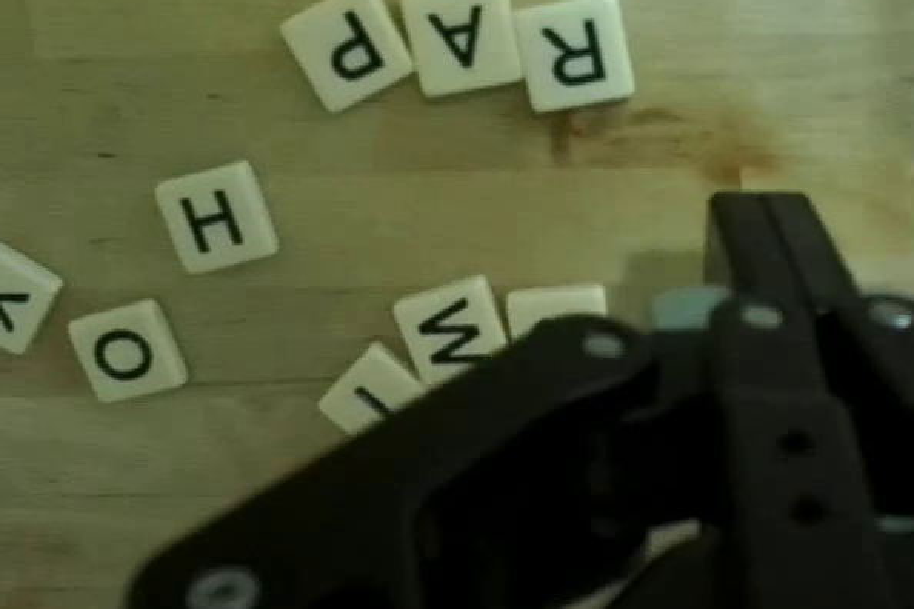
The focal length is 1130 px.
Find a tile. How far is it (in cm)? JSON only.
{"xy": [346, 40], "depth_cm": 20.1}
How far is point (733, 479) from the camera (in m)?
0.093
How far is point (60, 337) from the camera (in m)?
0.227
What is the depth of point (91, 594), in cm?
24.5
